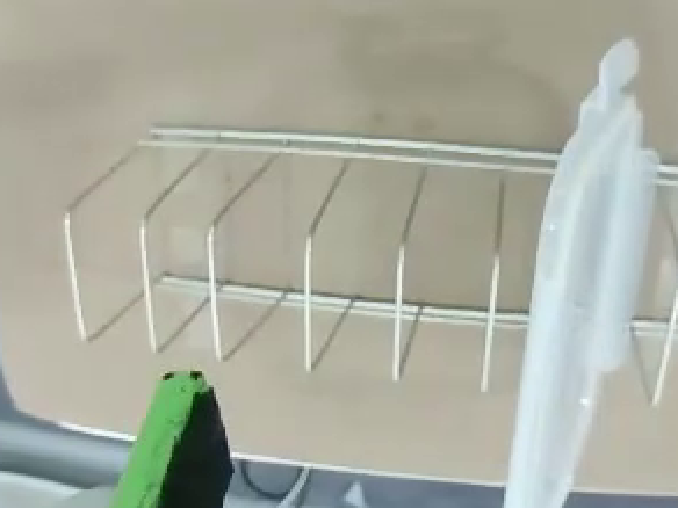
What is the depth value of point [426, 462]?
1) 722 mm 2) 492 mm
2
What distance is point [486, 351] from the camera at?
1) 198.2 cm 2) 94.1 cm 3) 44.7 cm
3
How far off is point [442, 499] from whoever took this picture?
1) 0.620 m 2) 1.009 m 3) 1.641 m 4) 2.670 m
3
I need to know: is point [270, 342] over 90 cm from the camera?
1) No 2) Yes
1
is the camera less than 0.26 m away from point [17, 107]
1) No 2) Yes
1
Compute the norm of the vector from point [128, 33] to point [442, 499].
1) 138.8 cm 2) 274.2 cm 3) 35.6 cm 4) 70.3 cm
1
